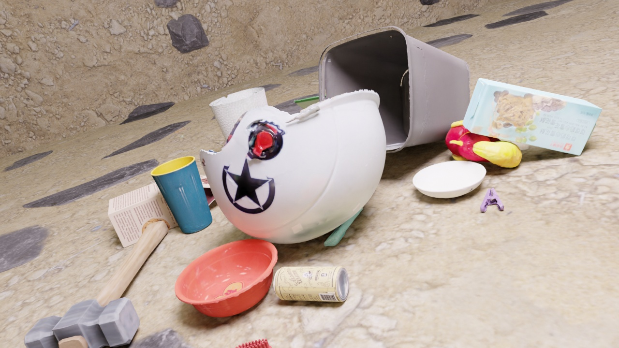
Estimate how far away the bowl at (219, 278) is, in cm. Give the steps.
Edges: (176, 297), (276, 251)
Real size ~ 13.6 cm
Size in the image = sqrt((276 - 176)**2 + (297 - 251)**2) = 110 px
Focal length ~ 440 px
Distance = focal length * real size / size in the image = 440 * 13.6 / 110 = 54.4 cm
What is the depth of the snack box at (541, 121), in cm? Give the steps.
Edges: (469, 104), (593, 130)
Real size ~ 18.8 cm
Size in the image = sqrt((593 - 469)**2 + (130 - 104)**2) = 127 px
Distance = focal length * real size / size in the image = 440 * 18.8 / 127 = 65.1 cm
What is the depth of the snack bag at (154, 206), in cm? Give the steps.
Edges: (112, 225), (209, 186)
Real size ~ 20.3 cm
Size in the image = sqrt((209 - 112)**2 + (225 - 186)**2) = 105 px
Distance = focal length * real size / size in the image = 440 * 20.3 / 105 = 85.1 cm
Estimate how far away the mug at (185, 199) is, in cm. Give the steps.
Edges: (170, 160), (195, 232)
Real size ~ 13.5 cm
Size in the image = sqrt((195 - 170)**2 + (232 - 160)**2) = 76 px
Distance = focal length * real size / size in the image = 440 * 13.5 / 76 = 78.2 cm
